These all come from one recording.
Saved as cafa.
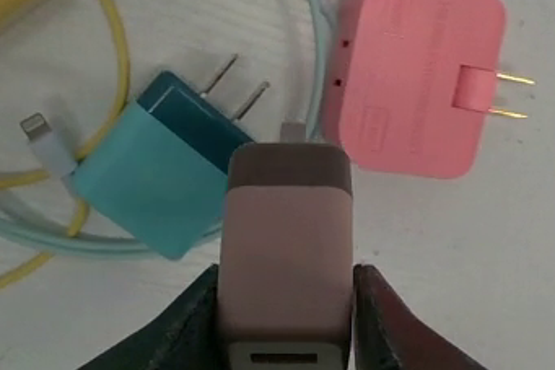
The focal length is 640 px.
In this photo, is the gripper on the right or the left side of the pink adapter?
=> Left
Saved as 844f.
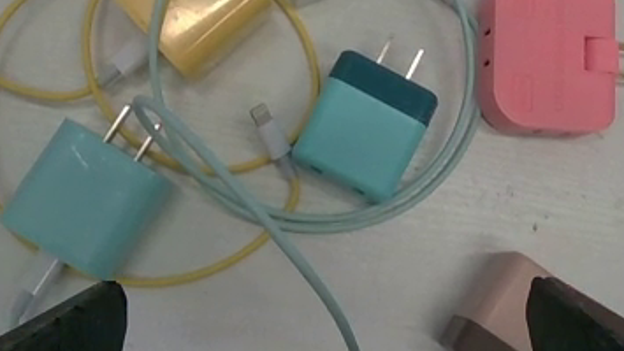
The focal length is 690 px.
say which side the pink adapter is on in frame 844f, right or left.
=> Right
